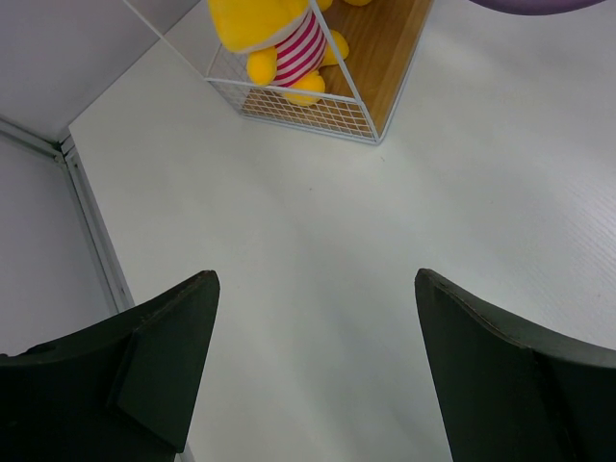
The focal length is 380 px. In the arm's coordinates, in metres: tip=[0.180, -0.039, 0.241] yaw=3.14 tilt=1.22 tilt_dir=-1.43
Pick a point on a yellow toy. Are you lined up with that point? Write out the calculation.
Yellow toy: pixel (279, 33)
Spot straight below the gripper: (410, 323)
Error right in the picture ≈ -0.076 m
Error up in the picture ≈ 0.252 m
Picture right, in the arm's axes = (cos(yaw), sin(yaw)) = (cos(3.14), sin(3.14)) = (-1.000, 0.002)
Picture up, in the arm's axes = (-sin(yaw), cos(yaw)) = (-0.002, -1.000)
Move = error right × picture right + error up × picture up = -0.076 × (-1.000, 0.002) + 0.252 × (-0.002, -1.000) = (0.075, -0.252) m
New position = tip + move = (0.180, -0.039) + (0.075, -0.252) = (0.255, -0.291) m
Length of the move = √(0.075² + (-0.252)²) = 0.263 m
Lined up (within 0.02 m)? 0.263 ≥ 0.02, so no
